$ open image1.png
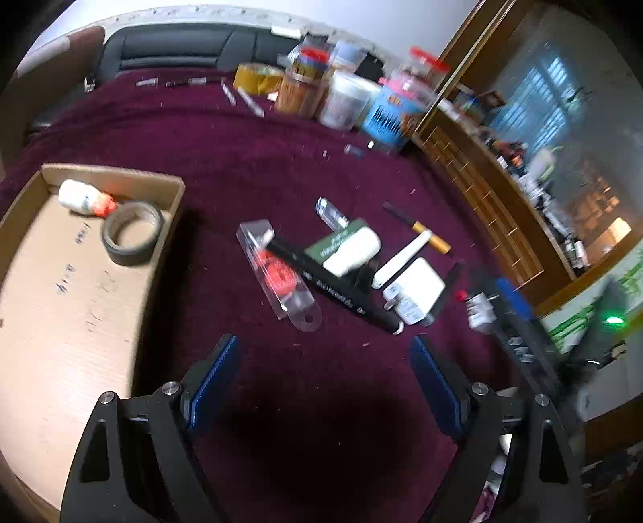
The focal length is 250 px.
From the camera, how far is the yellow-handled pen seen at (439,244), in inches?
12.6 in.
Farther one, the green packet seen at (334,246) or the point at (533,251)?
The point at (533,251).
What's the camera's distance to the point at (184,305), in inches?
6.2 in.
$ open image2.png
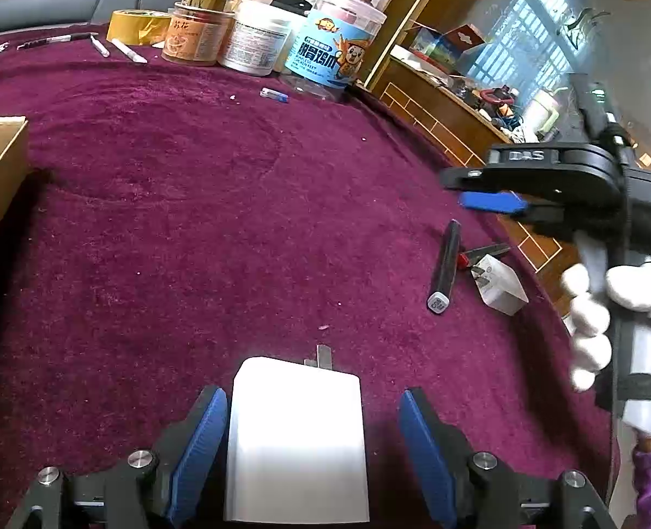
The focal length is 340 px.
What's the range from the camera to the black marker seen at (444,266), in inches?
9.4 in.
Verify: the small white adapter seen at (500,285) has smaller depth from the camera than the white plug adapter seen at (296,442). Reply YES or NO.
NO.
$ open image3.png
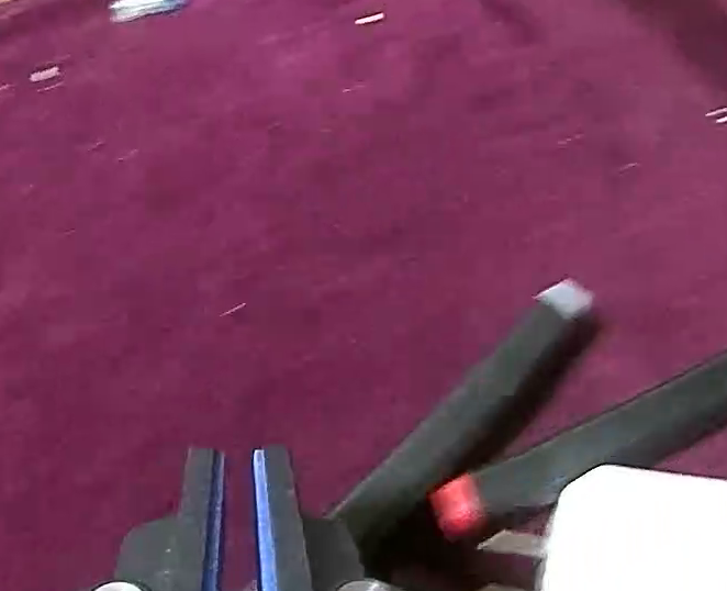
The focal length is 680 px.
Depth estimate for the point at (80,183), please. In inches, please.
9.9 in.
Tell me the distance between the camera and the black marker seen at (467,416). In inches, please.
6.5 in.
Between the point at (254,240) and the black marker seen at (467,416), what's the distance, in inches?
3.7 in.
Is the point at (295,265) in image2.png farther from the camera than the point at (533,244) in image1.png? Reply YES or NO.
NO.
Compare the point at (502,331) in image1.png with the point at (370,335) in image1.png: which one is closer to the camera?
The point at (502,331) in image1.png.
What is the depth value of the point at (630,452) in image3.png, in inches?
6.0 in.
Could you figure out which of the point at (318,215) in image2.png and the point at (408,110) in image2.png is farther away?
The point at (408,110) in image2.png.
